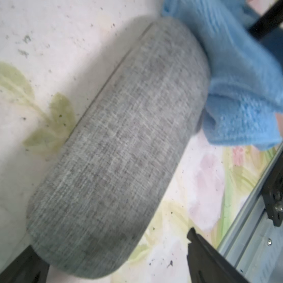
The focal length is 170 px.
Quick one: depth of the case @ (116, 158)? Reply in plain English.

From where the picture was taken, the case @ (116, 158) is about 8.4 cm away.

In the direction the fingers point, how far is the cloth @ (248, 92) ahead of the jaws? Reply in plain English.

Counting only the direction the gripper points, the cloth @ (248, 92) is ahead of the jaw tips by 5.8 cm.

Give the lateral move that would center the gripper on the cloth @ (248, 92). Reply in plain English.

The TCP must translate sideways to align with the cloth @ (248, 92), by 8.8 cm right.

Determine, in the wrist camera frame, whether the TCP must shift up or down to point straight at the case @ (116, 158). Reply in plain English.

To line up on the case @ (116, 158), the camera view shows the gripper should go up.

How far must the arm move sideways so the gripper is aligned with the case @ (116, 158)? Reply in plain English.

Relative to the jaws, the side-to-side position of the case @ (116, 158) is 0.2 cm left.

